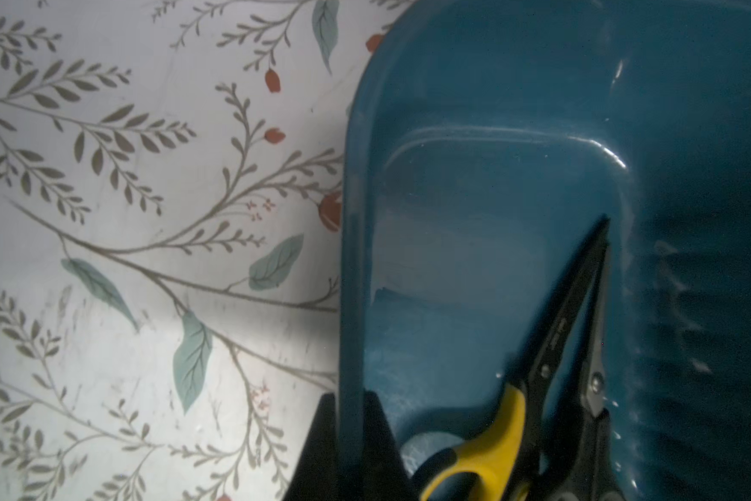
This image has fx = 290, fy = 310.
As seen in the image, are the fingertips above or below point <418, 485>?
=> In the image, the fingertips are above point <418, 485>.
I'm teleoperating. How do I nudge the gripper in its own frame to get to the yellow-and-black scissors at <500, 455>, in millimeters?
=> Move 67 mm to the right, 44 mm down and 10 mm forward.
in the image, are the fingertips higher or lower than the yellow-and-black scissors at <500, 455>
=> In the image, the fingertips appear higher than the yellow-and-black scissors at <500, 455>.
